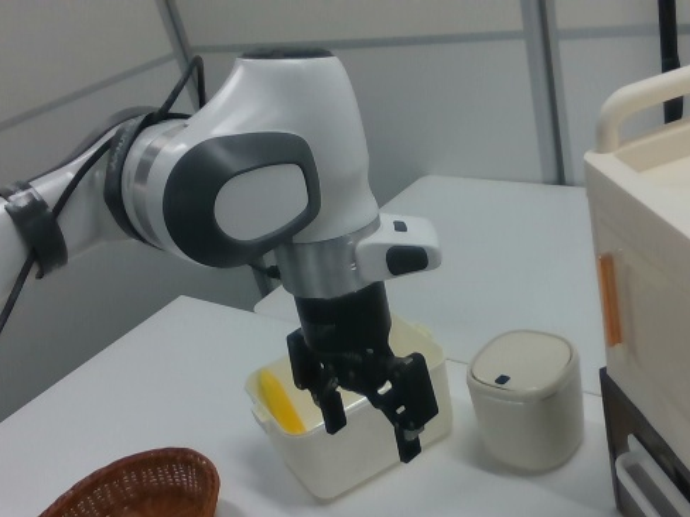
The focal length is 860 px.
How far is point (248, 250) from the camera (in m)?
0.580
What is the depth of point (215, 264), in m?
0.583
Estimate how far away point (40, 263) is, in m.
0.607
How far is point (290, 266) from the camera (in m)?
0.655
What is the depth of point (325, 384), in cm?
75.0
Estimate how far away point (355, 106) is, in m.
0.623
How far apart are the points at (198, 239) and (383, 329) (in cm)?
19.0
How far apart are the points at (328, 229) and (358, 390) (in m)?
0.161
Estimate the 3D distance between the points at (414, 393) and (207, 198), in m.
0.238
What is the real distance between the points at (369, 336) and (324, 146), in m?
0.161
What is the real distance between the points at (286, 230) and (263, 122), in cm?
7.4
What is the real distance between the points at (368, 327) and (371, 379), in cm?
5.2
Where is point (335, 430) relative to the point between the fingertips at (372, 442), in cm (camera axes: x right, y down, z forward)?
-3.5, -0.9, 2.4
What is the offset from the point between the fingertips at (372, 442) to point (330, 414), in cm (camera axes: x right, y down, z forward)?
-3.9, -2.4, 1.4
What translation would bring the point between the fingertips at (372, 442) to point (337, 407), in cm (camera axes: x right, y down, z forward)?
-3.3, -3.0, 1.9
